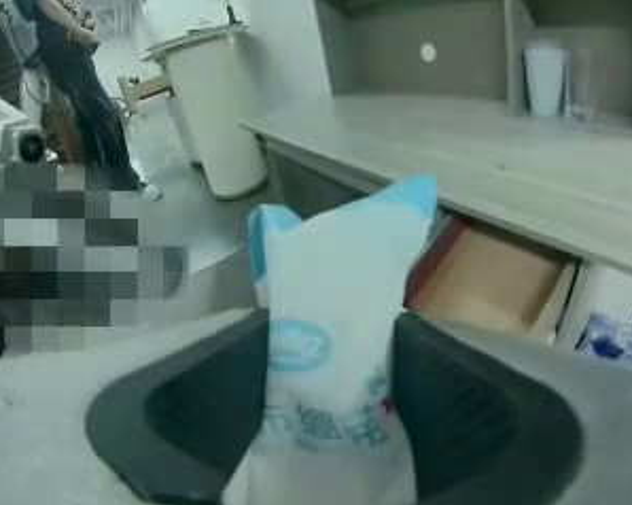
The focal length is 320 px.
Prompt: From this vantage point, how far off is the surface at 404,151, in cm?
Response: 50.9

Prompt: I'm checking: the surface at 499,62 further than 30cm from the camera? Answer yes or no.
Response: Yes.

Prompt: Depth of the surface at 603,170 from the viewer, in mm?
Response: 323

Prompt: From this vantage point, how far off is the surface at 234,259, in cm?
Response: 117.2

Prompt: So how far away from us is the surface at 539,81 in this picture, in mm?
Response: 463

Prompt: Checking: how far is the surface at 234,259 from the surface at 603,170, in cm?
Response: 108.8

